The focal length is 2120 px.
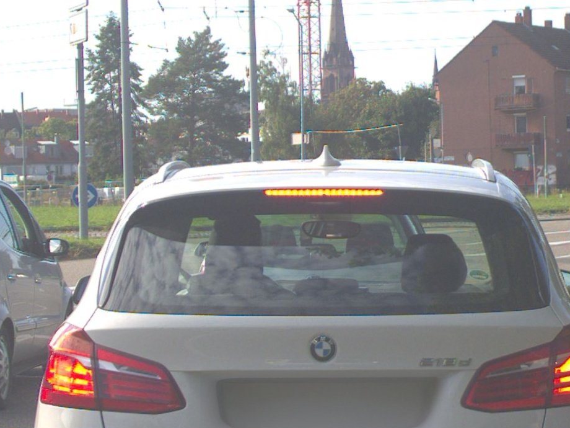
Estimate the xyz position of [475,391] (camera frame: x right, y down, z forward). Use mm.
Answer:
(528, 486, 5870)

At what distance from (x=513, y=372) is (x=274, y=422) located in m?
0.68

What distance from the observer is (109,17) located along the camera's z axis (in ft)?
123

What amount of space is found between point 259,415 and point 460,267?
0.69 m

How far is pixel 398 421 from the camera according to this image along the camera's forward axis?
19.3 ft

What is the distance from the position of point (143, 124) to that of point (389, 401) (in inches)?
2576

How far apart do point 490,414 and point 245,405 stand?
2.30 feet

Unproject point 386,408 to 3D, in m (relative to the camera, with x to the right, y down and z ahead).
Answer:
(0.29, 0.54, 5.94)

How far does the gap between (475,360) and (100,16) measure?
3288 centimetres

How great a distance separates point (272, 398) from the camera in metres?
5.91

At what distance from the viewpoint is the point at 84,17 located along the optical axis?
39065mm

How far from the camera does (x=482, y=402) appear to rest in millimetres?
5874

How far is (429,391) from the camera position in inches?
232

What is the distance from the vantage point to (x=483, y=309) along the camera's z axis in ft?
19.3

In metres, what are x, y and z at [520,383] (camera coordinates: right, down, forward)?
(0.65, 0.47, 5.87)

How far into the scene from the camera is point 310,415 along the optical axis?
5.96 metres

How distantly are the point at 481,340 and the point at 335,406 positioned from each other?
445 mm

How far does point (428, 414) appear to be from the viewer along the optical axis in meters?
5.91
